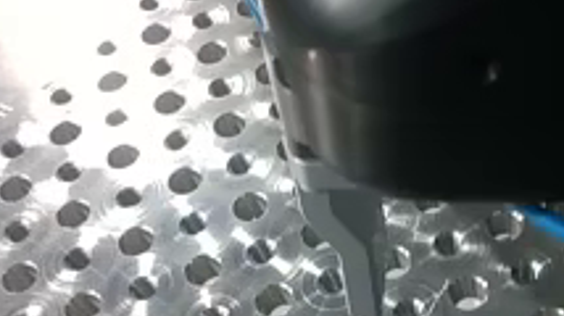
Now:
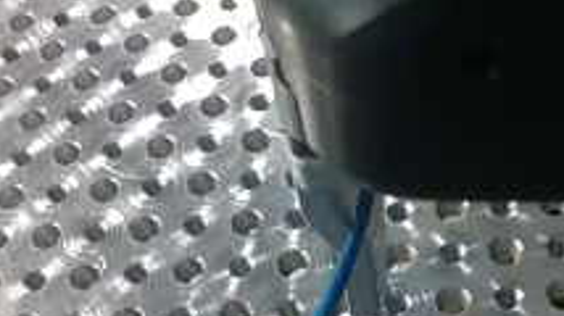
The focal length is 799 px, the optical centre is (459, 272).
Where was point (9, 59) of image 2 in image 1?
[80, 265]
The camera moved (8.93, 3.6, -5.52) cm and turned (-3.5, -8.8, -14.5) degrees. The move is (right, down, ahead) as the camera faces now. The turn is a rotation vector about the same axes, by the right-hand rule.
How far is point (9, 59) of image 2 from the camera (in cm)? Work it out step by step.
Match in image 1: (80, 265)
Lens distortion: small
With the camera's turn undone = (80, 265) rotated by (3.5, 8.8, 14.5) degrees = (237, 143)
Parallax in x = 237 - 9 = 228 px
Pixels from centre = 237 - 459 = -222 px
Depth = (focal length × move right - pixels from centre × move ahead) / parallax = (799 × 8.93 - (-222) × (-5.52)) / 228 = (7135.07 - 1225.44) / 228 = 5909.63 / 228 = 25.9 cm
